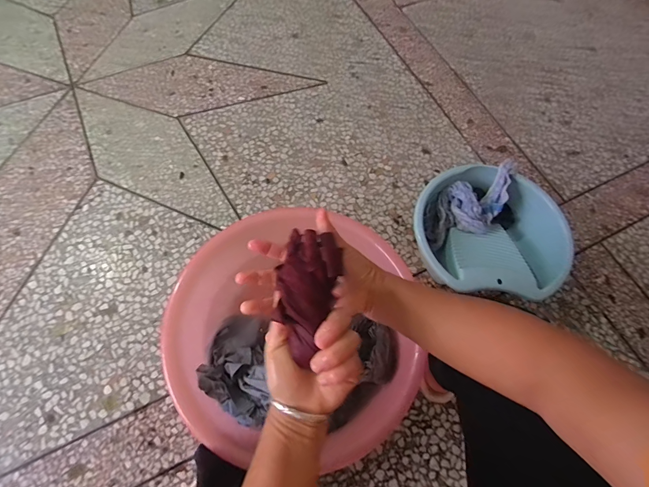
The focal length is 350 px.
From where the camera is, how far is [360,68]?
3.886ft

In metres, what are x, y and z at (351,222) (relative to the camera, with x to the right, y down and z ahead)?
(0.058, -0.044, 0.741)

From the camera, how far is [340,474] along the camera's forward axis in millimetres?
710

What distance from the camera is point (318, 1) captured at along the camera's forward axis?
1.329 meters

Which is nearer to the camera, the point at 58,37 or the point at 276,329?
the point at 276,329

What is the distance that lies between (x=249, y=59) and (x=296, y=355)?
3.824ft

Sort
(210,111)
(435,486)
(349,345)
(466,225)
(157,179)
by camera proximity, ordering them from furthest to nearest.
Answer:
(210,111), (157,179), (466,225), (435,486), (349,345)

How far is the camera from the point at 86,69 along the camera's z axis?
116.0cm

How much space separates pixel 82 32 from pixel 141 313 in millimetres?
1083

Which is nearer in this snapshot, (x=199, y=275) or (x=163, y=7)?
(x=199, y=275)

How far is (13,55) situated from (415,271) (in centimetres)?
148.6

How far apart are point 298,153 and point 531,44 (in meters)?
0.923

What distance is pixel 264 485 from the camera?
29.2 centimetres

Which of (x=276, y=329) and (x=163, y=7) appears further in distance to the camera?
(x=163, y=7)

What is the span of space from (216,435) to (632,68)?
1.603 meters

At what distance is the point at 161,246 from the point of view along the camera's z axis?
35.12 inches

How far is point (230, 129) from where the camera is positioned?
1.063 m

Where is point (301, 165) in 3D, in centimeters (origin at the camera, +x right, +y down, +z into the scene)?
(-6.8, -22.7, 101.3)

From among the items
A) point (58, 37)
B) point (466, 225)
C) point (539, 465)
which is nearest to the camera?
point (539, 465)

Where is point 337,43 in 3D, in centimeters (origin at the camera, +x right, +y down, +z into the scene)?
(4.7, -70.9, 123.1)

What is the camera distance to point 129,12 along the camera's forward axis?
128.1cm

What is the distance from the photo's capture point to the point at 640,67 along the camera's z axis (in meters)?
1.142

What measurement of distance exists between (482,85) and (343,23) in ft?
1.820
